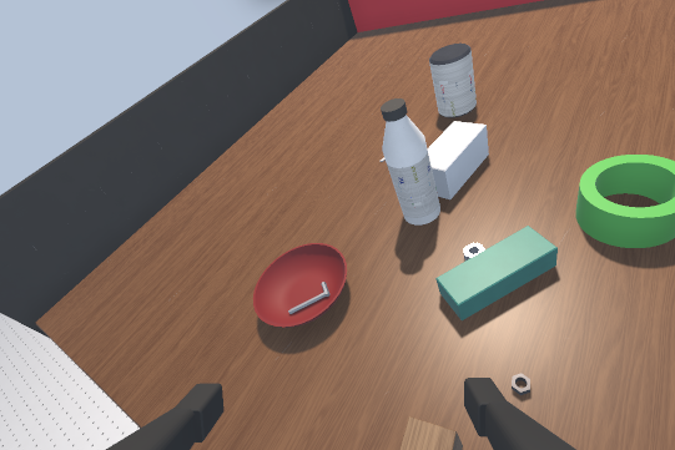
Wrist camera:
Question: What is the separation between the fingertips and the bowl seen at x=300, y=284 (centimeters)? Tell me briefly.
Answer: 40.0 cm.

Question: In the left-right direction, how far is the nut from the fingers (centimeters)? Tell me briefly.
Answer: 15.8 cm right, roughly.

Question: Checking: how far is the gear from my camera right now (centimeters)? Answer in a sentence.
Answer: That's 45.6 cm.

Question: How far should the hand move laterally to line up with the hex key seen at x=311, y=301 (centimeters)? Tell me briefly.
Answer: Roughly 6.7 cm left for the hex key seen at x=311, y=301.

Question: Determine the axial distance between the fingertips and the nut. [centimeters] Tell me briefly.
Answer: Still 20.3 cm.

